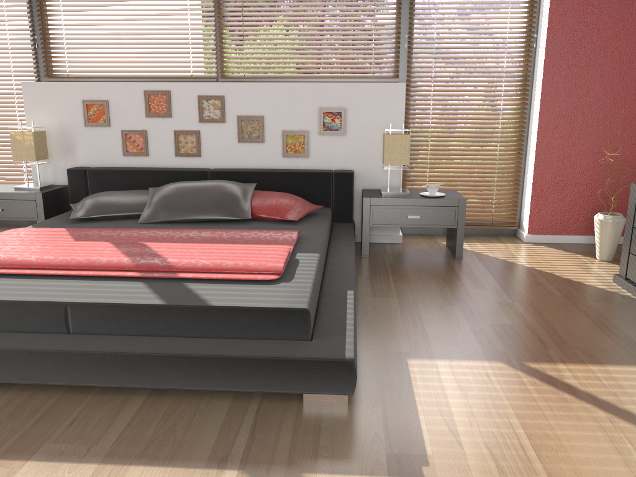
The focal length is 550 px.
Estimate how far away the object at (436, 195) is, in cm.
388.1
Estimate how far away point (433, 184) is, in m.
3.867
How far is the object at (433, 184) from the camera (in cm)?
384.9
